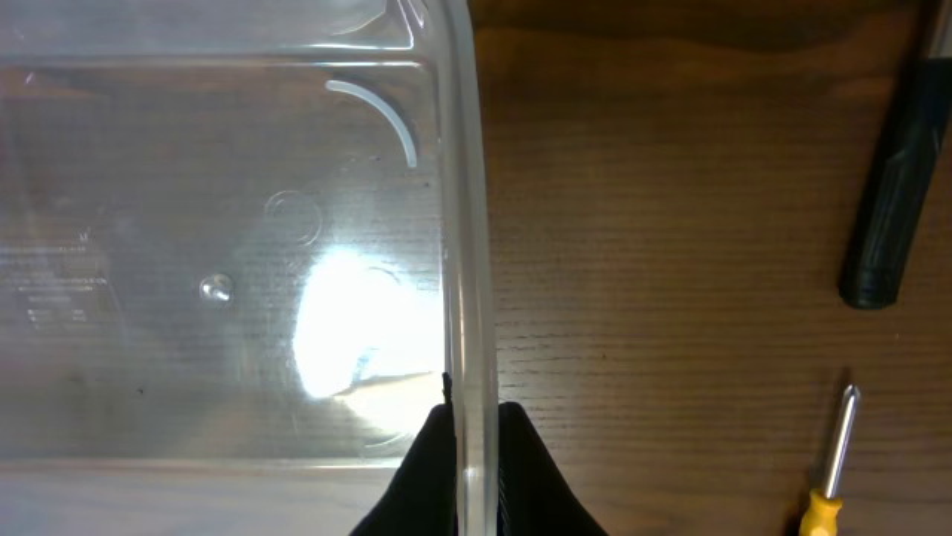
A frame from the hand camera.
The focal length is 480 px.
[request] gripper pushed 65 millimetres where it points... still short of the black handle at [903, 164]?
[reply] yes
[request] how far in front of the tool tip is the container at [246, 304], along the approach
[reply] ~88 millimetres
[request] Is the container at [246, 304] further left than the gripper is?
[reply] yes
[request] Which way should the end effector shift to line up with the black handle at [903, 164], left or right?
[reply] right
